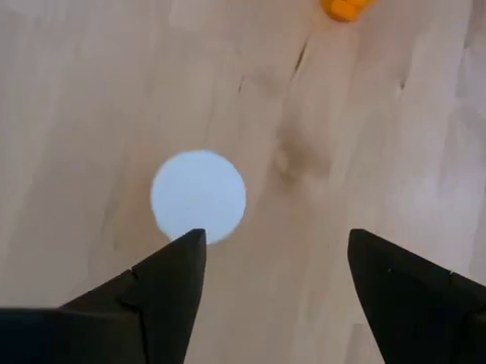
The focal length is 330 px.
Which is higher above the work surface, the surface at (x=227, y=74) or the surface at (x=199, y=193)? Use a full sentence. Of the surface at (x=227, y=74) and the surface at (x=199, y=193), the surface at (x=199, y=193) is higher.
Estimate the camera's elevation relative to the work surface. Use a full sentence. The camera is 8.4 inches above the work surface.
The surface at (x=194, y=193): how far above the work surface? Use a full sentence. Relative to the work surface, the height of the surface at (x=194, y=193) is 2.5 inches.
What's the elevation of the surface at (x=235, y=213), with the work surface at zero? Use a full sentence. Relative to the work surface, the height of the surface at (x=235, y=213) is 2.5 inches.
